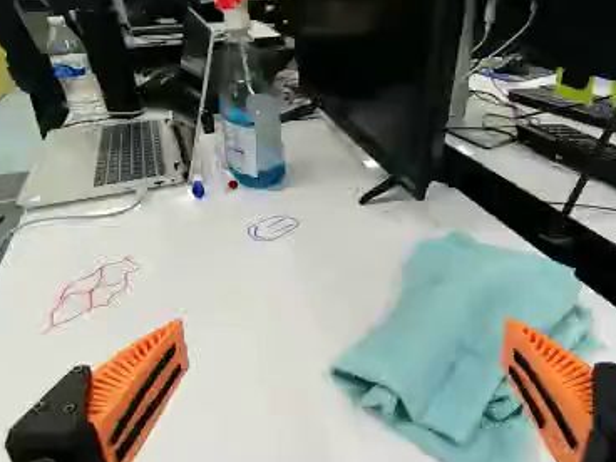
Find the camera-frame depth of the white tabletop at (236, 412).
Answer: 30.6 centimetres
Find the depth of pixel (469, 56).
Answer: 75.6 centimetres
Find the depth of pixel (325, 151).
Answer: 73.6 centimetres
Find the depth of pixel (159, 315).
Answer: 40.2 centimetres
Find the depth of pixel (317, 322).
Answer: 38.1 centimetres
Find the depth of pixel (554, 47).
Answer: 63.8 centimetres
